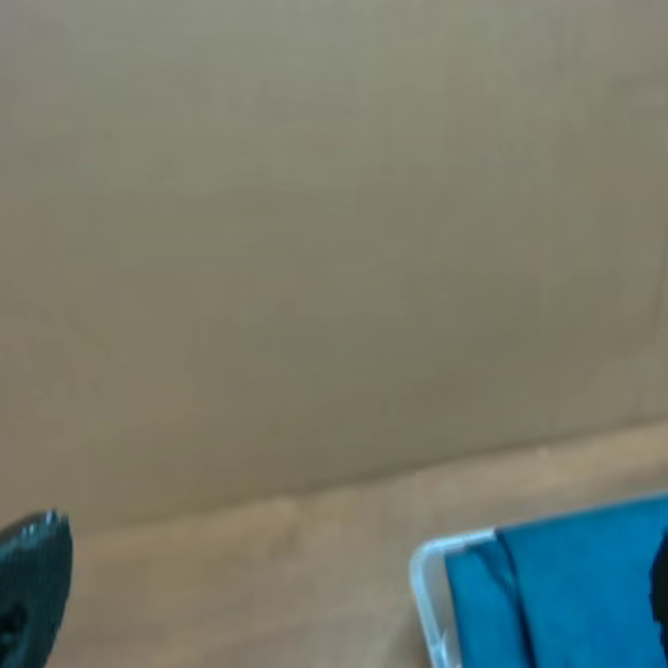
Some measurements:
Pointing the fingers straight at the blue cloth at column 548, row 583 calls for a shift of 13.7 cm to the right and 28.3 cm down.
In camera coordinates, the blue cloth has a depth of 43.8 cm.
